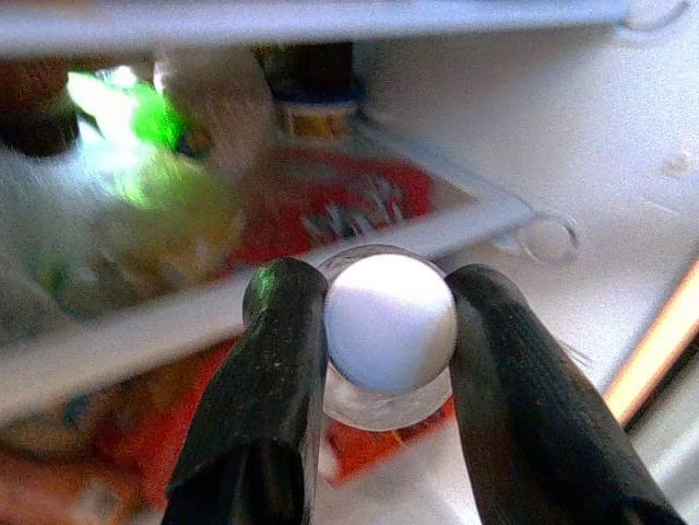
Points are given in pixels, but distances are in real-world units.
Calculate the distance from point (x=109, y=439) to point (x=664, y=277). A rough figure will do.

About 44 cm

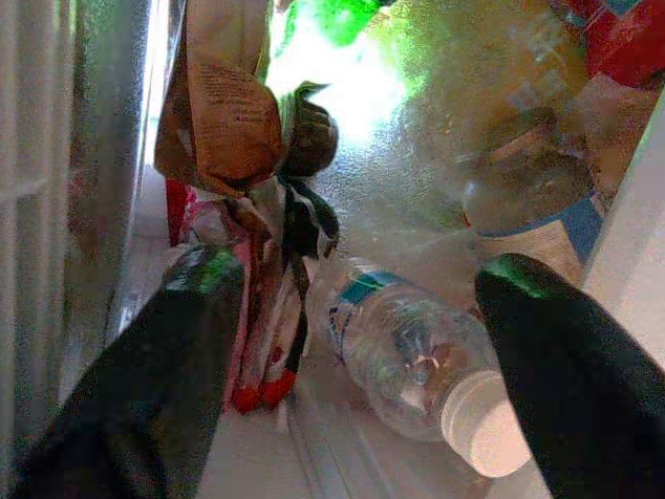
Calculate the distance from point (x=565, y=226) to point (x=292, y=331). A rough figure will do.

About 20 cm

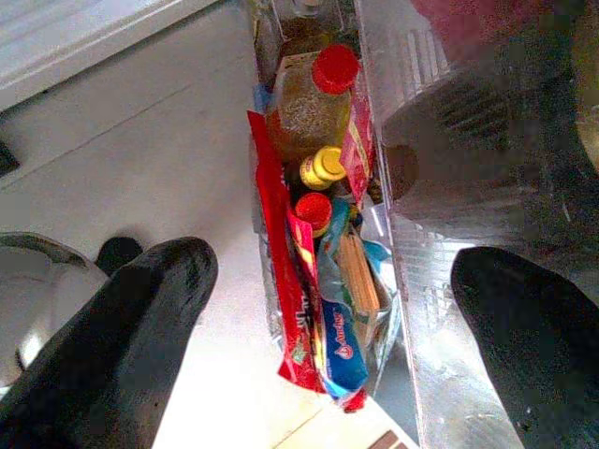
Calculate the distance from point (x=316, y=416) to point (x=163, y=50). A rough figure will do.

About 70 cm

